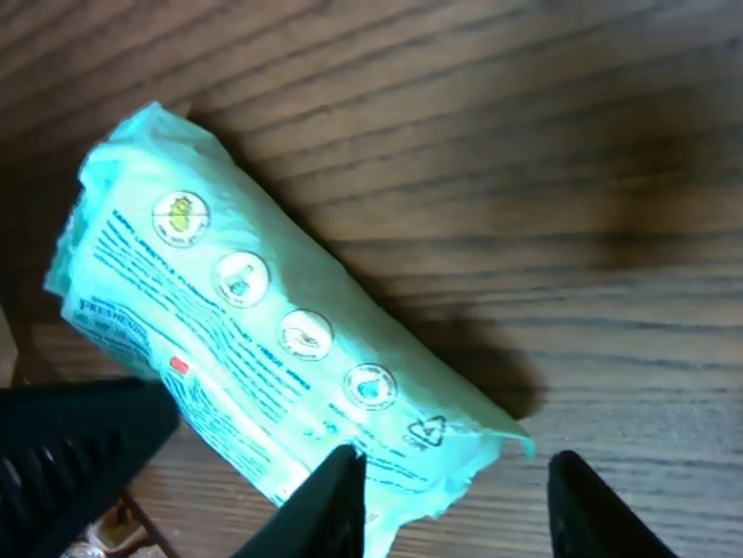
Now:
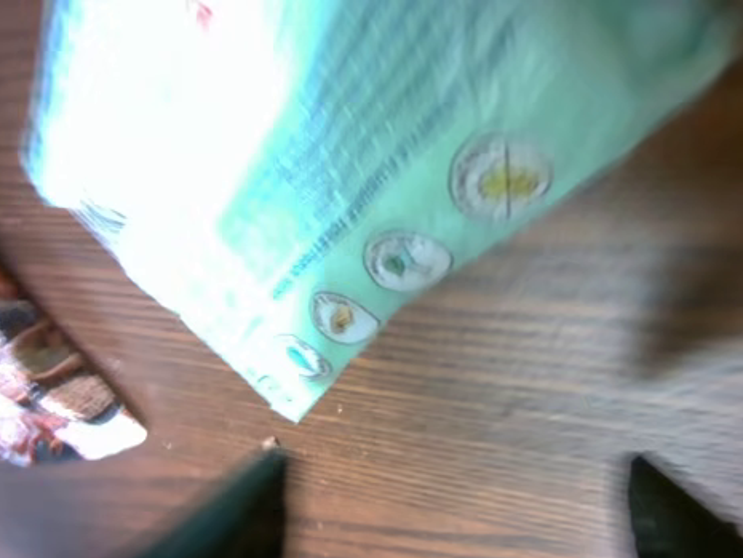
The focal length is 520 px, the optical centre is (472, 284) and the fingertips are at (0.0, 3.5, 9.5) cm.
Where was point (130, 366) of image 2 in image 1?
[187, 535]
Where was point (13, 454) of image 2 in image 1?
out of view
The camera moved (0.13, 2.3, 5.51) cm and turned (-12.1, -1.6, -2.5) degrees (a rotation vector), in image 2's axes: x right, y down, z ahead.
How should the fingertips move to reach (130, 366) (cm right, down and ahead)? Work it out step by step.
Same point in image 1: (187, 535)
Lens distortion: small
With the camera's turn undone = (187, 535) rotated by (12.1, 1.6, 2.5) degrees = (217, 397)
Parallax in x = 217 - 130 = 87 px
Pixels from centre = 217 - 472 = -255 px
Depth = (focal length · move right - pixels from centre · move ahead) / parallax = (520 · 0.13 - (-255) · 5.51) / 87 = (67.6 - (-1405.05)) / 87 = 1472.65 / 87 = 16.9 cm
Right of the camera = (x - centre x) · depth / focal length = (130 - 472) · 16.9 / 520 = -11.1 cm
Down from the camera = (y - centre y) · depth / focal length = (366 - 284) · 16.9 / 520 = 2.7 cm
From the fingertips = (right, down, depth) - fingertips = (-11.1, 2.7, 16.9) - (0.0, 3.5, 9.5) = (-11.1, -0.8, 7.4) cm
Would closing now pinch that exact spot? no
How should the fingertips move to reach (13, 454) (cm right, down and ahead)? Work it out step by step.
Same point in image 1: out of view, so can't triangulate
Depth by eye ≈ 18.9 cm
Right of the camera ≈ -16.9 cm
Down from the camera ≈ 6.3 cm
From the fingertips = (right, down, depth) - fingertips = (-16.9, 6.3, 18.9) - (0.0, 3.5, 9.5) = (-16.9, 2.8, 9.4) cm
Would closing now pinch that exact spot? no
